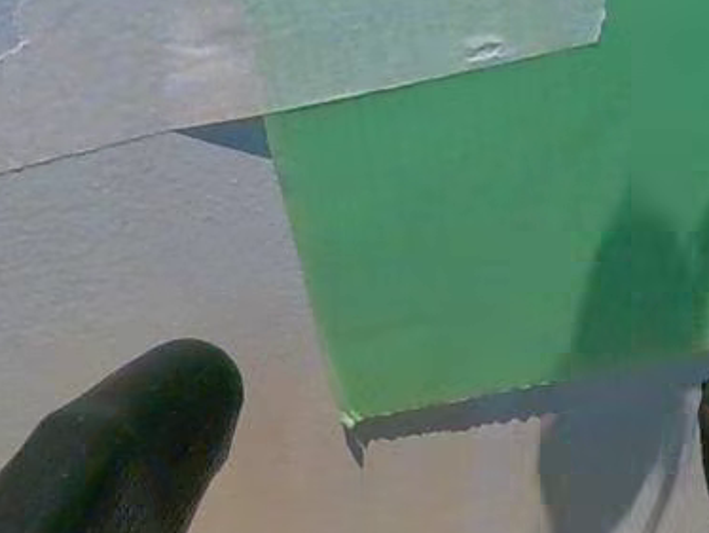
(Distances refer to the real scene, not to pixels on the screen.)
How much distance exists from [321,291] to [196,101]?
50 millimetres

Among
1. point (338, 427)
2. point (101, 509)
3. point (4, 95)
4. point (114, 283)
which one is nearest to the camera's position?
point (101, 509)

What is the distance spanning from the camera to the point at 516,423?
20.7 cm

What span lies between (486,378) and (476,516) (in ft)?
0.17

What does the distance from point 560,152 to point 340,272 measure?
5.6cm

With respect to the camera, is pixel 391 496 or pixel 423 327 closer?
pixel 423 327

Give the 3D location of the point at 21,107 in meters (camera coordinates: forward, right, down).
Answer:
(0.153, -0.063, -0.030)

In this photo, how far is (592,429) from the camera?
0.21 meters

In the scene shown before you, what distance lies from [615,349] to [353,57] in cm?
10.1

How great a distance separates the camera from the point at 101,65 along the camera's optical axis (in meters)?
0.15

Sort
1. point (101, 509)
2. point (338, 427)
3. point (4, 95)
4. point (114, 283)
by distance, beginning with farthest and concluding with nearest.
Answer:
1. point (338, 427)
2. point (114, 283)
3. point (4, 95)
4. point (101, 509)

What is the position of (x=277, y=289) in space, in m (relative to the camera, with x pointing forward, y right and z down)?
(0.177, -0.017, 0.005)

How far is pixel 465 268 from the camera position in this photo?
0.18 metres

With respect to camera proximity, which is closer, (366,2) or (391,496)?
(366,2)

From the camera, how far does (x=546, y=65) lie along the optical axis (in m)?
0.16

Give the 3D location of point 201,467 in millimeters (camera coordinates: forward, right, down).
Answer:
(91, -18, 24)

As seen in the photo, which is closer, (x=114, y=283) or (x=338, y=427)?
(x=114, y=283)

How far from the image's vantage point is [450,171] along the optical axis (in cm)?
17.0

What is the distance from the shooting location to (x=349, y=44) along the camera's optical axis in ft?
0.51

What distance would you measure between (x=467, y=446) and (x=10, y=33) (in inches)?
5.74

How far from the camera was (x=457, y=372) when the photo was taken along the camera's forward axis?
0.20 m

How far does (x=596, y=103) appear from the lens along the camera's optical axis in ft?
0.54

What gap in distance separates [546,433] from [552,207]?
0.228 ft
